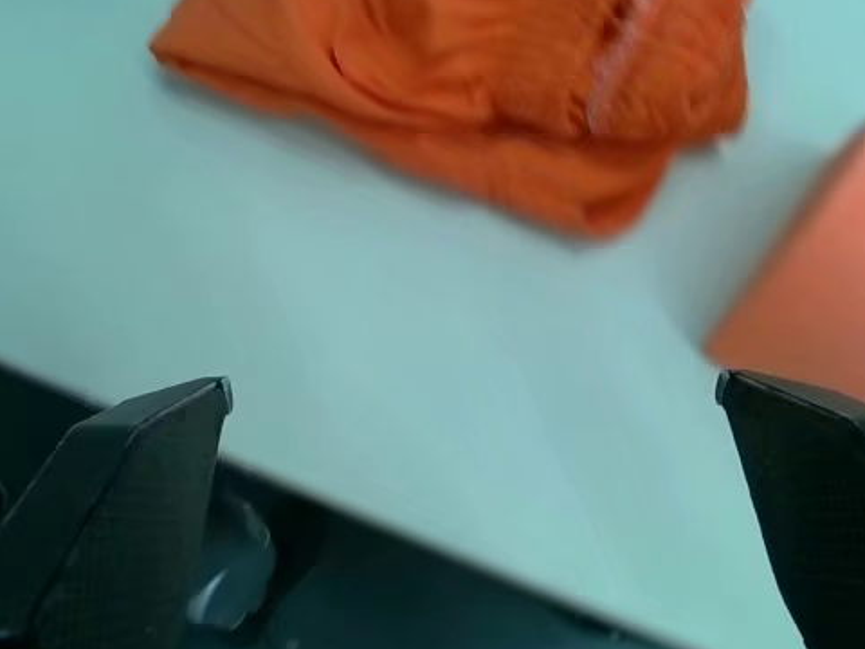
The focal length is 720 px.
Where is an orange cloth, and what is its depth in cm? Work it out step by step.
Position in the image: (528, 54)
Edge pixels: (175, 69), (743, 69)
Size in the image = 743 - 175 = 568 px
Actual size ≈ 18.7 cm
Depth = focal length · actual size / size in the image = 720 · 18.7 / 568 = 23.7 cm
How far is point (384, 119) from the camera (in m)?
0.228
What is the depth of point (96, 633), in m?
0.064
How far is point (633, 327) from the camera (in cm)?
23.4
